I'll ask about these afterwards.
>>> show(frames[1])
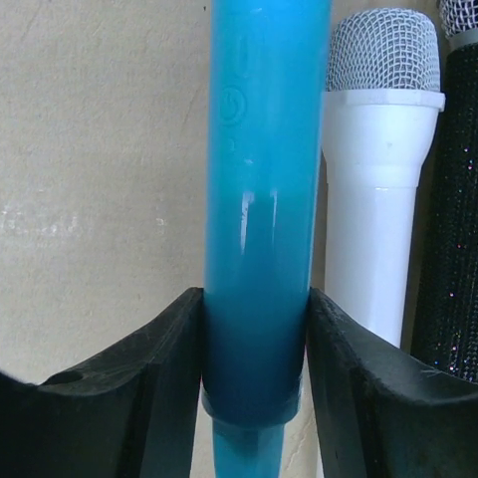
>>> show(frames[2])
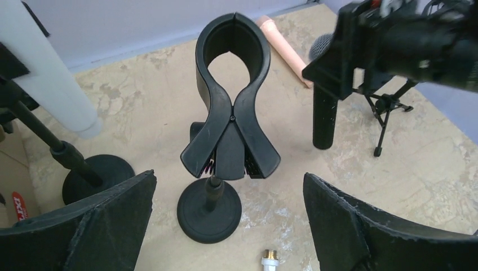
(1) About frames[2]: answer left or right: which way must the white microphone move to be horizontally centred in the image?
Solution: right
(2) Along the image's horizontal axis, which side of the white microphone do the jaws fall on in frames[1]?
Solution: left
